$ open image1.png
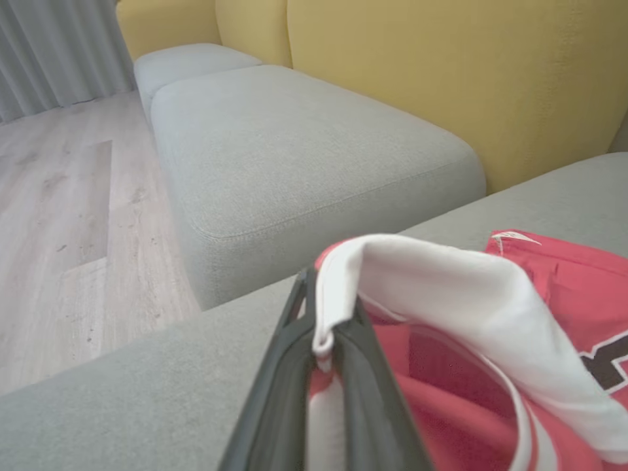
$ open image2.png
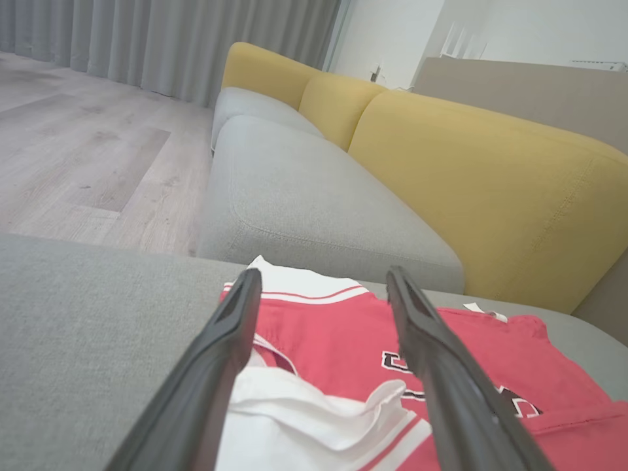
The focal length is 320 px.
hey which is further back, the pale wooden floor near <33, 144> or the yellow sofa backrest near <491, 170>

the pale wooden floor

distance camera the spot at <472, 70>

135.4 centimetres

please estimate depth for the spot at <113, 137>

167.8 centimetres

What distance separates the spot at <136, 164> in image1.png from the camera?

154.4 centimetres

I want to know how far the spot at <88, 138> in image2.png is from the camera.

156.4 centimetres

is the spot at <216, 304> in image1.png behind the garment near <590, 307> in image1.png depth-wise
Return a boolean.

true

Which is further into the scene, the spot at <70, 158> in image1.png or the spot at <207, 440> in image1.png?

the spot at <70, 158> in image1.png

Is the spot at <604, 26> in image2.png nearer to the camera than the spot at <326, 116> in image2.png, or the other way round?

the spot at <604, 26> in image2.png

